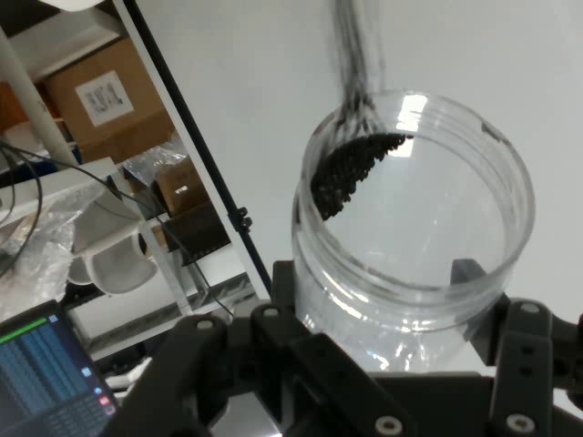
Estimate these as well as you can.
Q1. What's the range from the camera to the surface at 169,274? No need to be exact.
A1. 3.71 metres.

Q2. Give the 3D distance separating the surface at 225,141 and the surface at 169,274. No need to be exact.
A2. 2.71 metres.

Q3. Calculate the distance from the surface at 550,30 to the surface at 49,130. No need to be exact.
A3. 0.94 metres.

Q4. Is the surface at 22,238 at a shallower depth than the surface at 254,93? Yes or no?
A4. No.

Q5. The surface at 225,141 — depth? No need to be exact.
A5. 1.14 metres.

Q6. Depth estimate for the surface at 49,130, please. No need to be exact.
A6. 1.09 metres.

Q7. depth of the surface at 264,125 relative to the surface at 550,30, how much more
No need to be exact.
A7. 0.17 metres.

